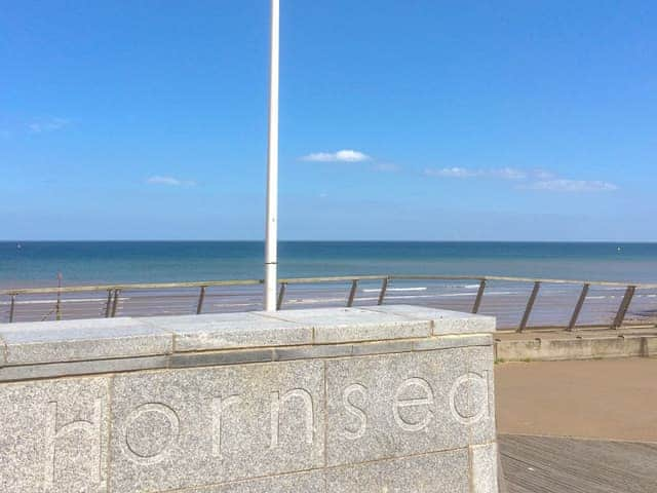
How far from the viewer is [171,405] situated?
3.69 metres

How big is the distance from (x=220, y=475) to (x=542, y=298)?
29012 mm

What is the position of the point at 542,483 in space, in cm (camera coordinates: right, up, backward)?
(167, -184, -536)

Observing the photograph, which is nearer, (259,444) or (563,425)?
(259,444)

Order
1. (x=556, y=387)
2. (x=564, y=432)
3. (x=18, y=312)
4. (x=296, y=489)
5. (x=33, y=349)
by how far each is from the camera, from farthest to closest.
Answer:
(x=18, y=312)
(x=556, y=387)
(x=564, y=432)
(x=296, y=489)
(x=33, y=349)

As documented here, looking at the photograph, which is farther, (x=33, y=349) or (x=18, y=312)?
(x=18, y=312)

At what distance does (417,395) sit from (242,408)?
3.80 feet

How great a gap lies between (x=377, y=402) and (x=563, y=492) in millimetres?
1926

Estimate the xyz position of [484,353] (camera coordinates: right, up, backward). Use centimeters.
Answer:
(103, -71, -457)

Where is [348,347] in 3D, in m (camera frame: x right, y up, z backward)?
(0.12, -0.61, -4.17)

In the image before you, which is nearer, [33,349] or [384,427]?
[33,349]

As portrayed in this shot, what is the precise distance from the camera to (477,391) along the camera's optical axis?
4543mm

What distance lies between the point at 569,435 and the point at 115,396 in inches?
203

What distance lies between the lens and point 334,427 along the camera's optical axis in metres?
4.12

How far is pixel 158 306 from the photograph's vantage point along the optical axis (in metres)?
23.6

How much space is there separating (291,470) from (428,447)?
3.09 ft

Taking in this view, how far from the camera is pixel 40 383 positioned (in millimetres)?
3391

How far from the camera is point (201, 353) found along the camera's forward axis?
377 centimetres

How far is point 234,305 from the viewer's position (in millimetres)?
22906

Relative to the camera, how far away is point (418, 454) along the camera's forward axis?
436cm

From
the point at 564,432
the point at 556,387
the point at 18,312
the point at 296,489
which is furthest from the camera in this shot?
the point at 18,312

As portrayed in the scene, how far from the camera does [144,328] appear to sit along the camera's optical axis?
3855 mm

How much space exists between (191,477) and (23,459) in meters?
0.86
